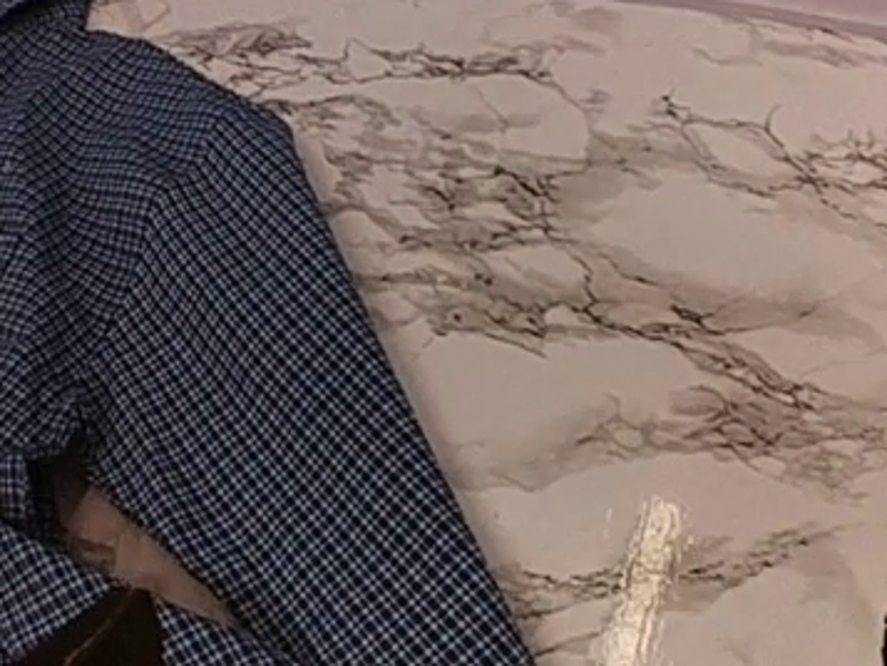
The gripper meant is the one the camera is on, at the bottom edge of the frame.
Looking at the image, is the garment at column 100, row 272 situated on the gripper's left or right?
Left, I think.

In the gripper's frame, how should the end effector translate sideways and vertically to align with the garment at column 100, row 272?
The gripper should go 20.2 centimeters left and 10.9 centimeters down.

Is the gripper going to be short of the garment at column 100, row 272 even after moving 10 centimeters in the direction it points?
yes

